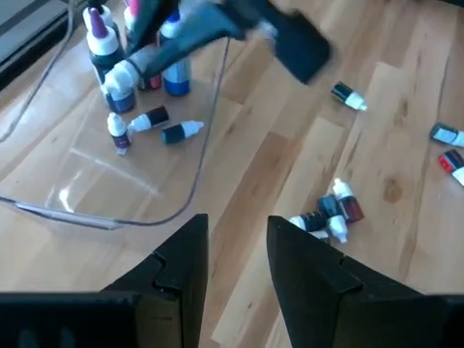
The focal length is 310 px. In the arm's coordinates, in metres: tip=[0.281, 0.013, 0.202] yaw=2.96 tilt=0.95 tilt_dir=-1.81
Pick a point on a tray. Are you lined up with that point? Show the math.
Tray: pixel (48, 207)
Spot straight below the gripper: (207, 325)
Error right in the picture ≈ -0.165 m
Error up in the picture ≈ 0.108 m
Picture right, in the arm's axes = (cos(yaw), sin(yaw)) = (cos(2.96), sin(2.96)) = (-0.984, 0.181)
Picture up, in the arm's axes = (-sin(yaw), cos(yaw)) = (-0.181, -0.984)
Move = error right * picture right + error up * picture up = -0.165 * (-0.984, 0.181) + 0.108 * (-0.181, -0.984) = (0.143, -0.136) m
Goal = tip + move = (0.281, 0.013) + (0.143, -0.136) = (0.424, -0.123) m
Length of the move = sqrt(0.143^2 + (-0.136)^2) = 0.197 m
Lined up (within 0.02 m)? 0.197 >= 0.02, so no
